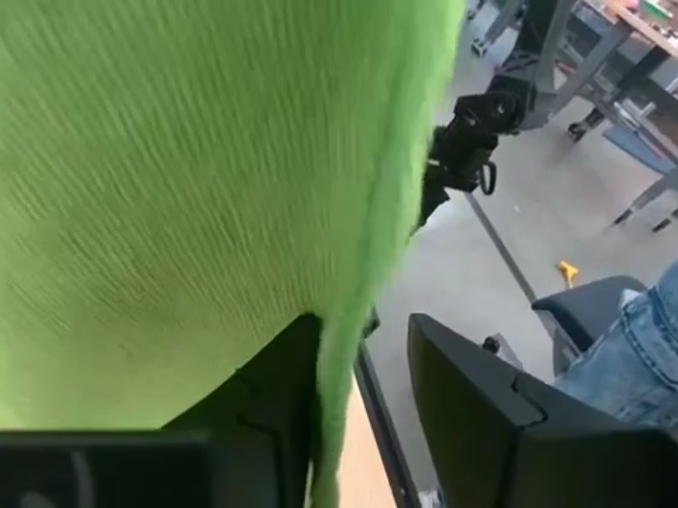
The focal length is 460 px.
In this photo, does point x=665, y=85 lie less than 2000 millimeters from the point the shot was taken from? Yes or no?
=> no
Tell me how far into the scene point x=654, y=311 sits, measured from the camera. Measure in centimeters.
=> 72.2 centimeters
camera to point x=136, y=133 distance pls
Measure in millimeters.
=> 87 millimeters
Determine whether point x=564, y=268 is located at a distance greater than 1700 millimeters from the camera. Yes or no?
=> yes
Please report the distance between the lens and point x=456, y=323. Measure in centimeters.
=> 175.2 centimeters
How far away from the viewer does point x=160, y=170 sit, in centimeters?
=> 9.1 centimeters
